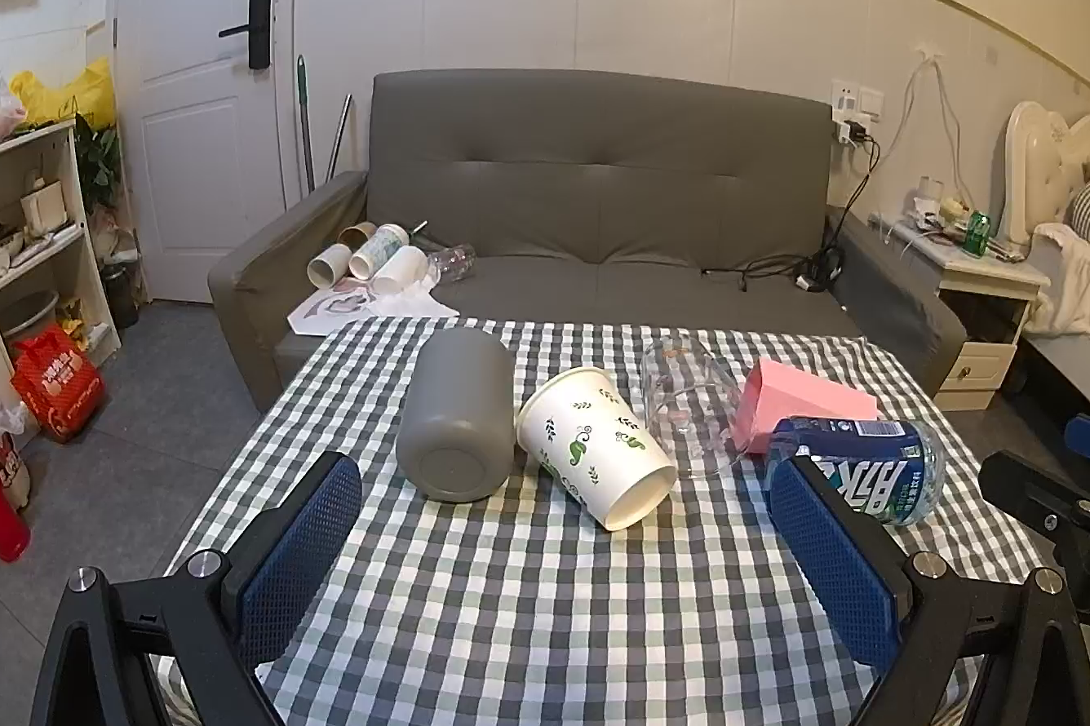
<question>To make the blue-labelled bottle at (889, 465)'s bounding box enclose the grey cylinder at (458, 413) as well, do you extend it on the left or right side?
[A] right
[B] left</question>
<answer>[B]</answer>
<question>For a grab at the centre of this view, which way should the robot correct to get the blue-labelled bottle at (889, 465), left or right?
[A] right
[B] left</question>
<answer>[A]</answer>
